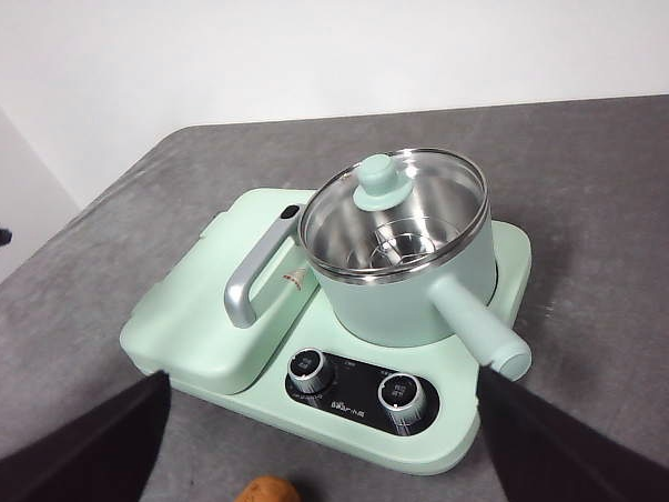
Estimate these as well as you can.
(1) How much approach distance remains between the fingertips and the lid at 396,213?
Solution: 29.5 centimeters from the fingertips.
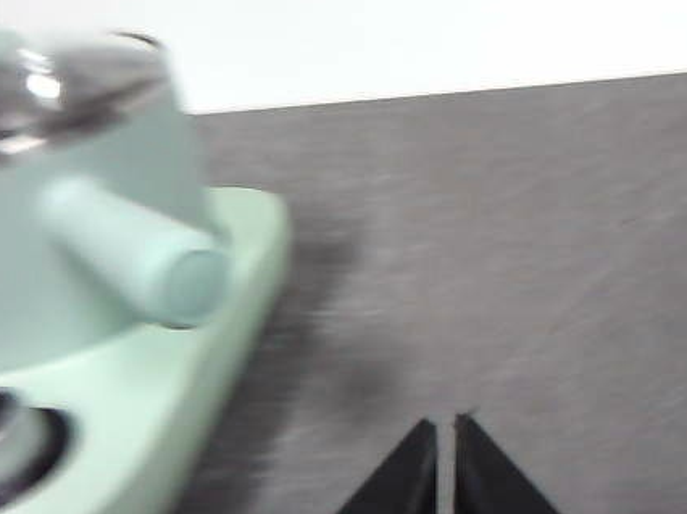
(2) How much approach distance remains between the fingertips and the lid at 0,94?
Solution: 19.9 centimeters from the fingertips.
